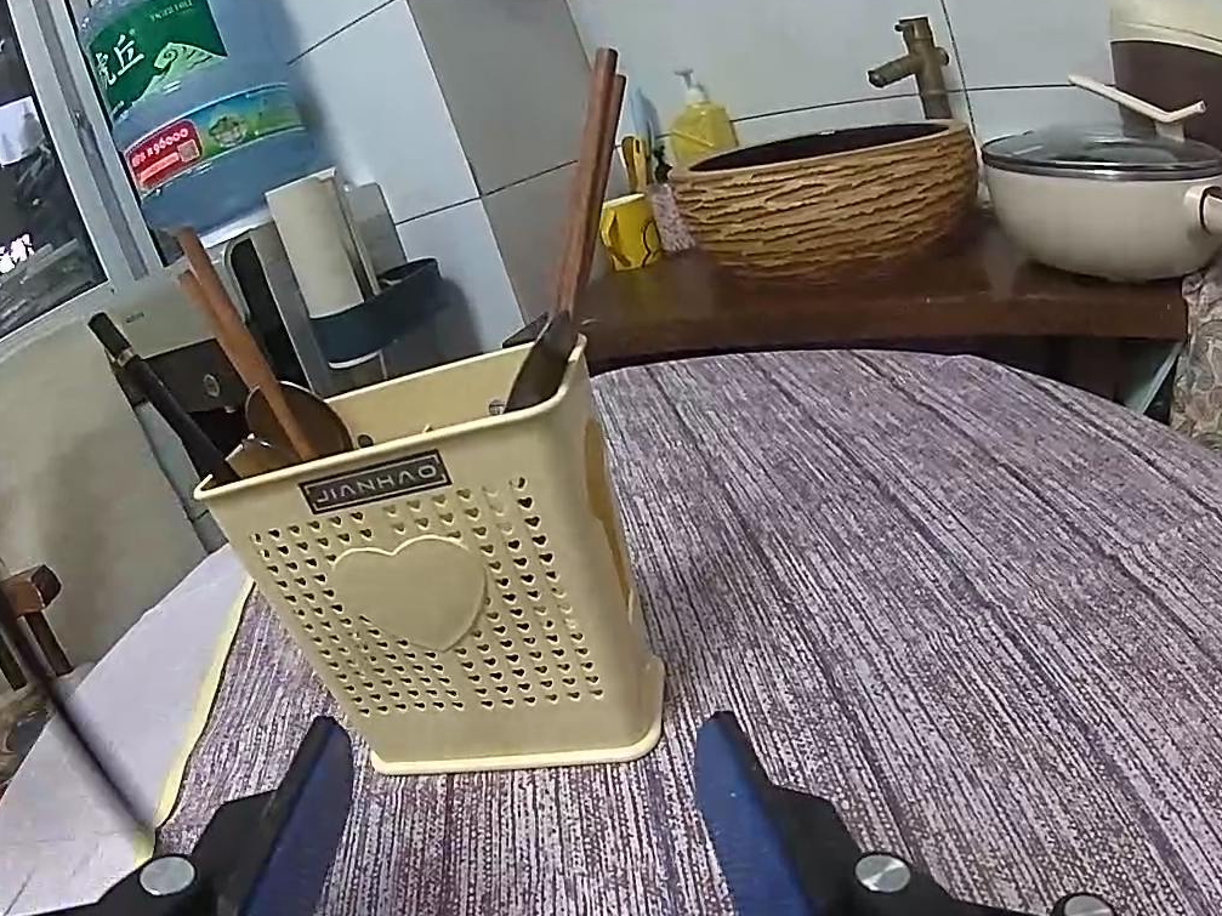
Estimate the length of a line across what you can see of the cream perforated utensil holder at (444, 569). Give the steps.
True span ≈ 16.4 cm
Opposite edges: (381, 385), (477, 768)
Apparent span = √((477 − 381)² + (768 − 385)²) = 395 px
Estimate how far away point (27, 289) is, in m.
0.907
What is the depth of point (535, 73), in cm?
94.7
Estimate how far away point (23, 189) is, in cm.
88.1
